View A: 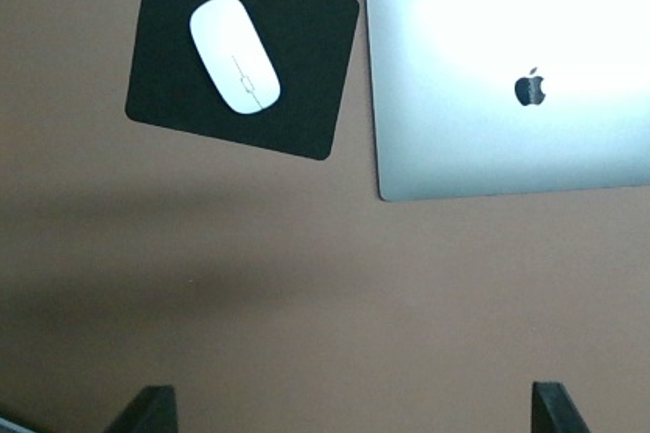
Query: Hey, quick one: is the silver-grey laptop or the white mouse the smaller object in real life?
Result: the white mouse
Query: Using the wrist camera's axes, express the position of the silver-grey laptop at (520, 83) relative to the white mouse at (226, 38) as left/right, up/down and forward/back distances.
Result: right by 27.9 centimetres; down by 3.9 centimetres; forward by 2.5 centimetres
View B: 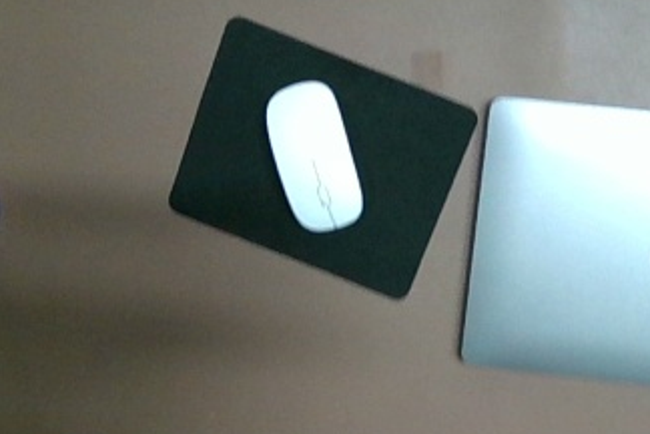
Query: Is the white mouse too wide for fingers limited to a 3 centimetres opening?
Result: yep
